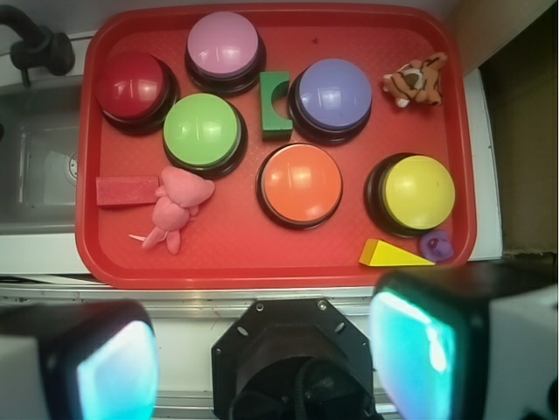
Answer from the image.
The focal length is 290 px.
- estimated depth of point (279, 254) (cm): 30.0
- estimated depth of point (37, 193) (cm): 30.6
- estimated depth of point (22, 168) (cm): 30.7
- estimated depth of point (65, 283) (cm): 29.7
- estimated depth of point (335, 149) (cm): 30.7
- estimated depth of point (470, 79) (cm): 32.0
